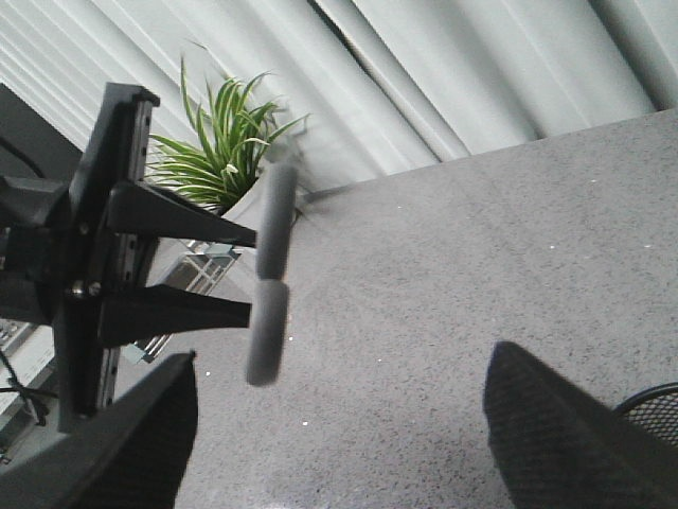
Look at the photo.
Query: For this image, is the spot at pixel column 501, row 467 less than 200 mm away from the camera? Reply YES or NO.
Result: YES
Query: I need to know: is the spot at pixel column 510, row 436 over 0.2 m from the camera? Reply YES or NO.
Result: NO
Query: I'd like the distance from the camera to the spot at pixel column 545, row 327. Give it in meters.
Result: The estimated depth of the spot at pixel column 545, row 327 from the camera is 0.462 m.
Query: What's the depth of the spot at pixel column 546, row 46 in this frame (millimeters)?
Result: The spot at pixel column 546, row 46 is at a depth of 590 mm.
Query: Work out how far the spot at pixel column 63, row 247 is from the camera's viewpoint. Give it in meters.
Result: From the viewpoint of this photo, the spot at pixel column 63, row 247 is 0.231 m away.
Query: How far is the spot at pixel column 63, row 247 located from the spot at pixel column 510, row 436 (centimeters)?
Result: Straight-line distance, the spot at pixel column 63, row 247 to the spot at pixel column 510, row 436: 20.5 cm.
